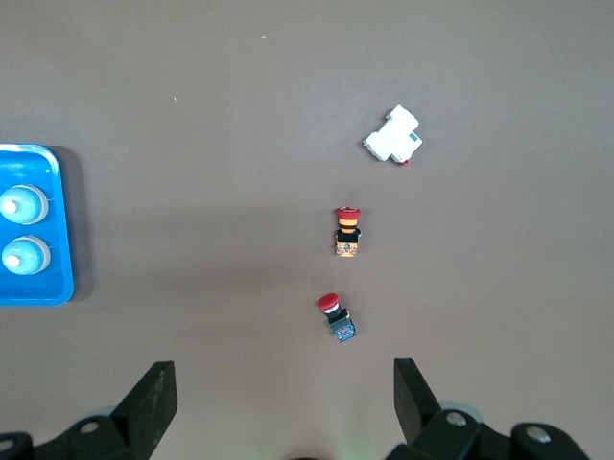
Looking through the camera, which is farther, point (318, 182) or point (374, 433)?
point (374, 433)

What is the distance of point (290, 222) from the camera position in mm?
617

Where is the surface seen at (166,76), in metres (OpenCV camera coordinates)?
(-0.222, -0.242, 0.573)

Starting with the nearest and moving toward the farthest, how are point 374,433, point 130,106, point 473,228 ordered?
point 130,106 → point 473,228 → point 374,433

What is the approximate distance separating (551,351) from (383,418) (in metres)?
0.327

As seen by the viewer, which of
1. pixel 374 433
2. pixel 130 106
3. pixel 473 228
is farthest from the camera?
pixel 374 433

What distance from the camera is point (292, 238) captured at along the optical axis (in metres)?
0.622

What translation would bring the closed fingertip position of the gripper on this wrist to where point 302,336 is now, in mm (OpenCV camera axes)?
(-1, 127, 492)

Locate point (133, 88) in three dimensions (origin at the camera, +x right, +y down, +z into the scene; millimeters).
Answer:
(-275, -224, 577)

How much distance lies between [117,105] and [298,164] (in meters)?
0.301

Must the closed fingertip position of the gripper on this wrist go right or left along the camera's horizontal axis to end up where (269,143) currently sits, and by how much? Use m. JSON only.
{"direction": "left", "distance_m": 0.053}

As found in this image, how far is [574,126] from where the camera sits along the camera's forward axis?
588mm

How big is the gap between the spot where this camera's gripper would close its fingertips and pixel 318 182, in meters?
0.463

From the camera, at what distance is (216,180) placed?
23.78 inches

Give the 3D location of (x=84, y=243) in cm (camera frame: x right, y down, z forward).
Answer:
(-38.1, 2.1, 62.5)

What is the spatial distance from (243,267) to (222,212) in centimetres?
10.1

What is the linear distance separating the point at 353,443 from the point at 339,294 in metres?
0.300

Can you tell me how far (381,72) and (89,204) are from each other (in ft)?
1.702

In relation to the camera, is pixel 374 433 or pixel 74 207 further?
pixel 374 433

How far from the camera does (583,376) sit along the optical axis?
67.2cm

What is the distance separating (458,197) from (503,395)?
0.382 m

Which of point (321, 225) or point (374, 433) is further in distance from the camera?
point (374, 433)

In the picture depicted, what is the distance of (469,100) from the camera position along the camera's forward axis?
0.580m

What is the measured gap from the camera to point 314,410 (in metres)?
0.685

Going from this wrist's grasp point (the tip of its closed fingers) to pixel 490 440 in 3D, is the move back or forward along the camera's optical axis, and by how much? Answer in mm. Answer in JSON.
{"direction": "back", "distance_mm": 62}

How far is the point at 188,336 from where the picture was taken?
657 mm

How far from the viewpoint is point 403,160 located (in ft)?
1.856
